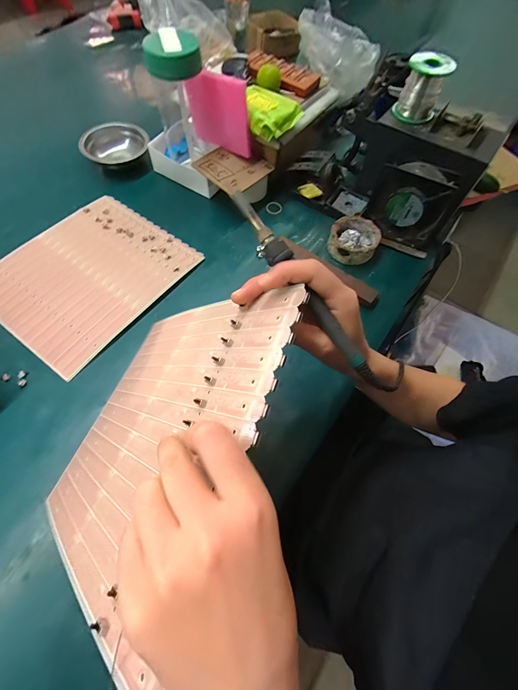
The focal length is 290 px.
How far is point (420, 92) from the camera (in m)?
0.41
